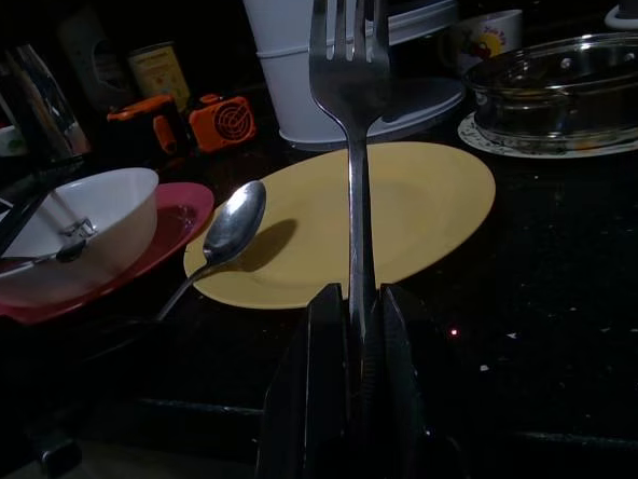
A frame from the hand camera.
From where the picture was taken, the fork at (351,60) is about 6 inches away.
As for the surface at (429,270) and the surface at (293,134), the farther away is the surface at (293,134).
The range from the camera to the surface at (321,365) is 3 inches.
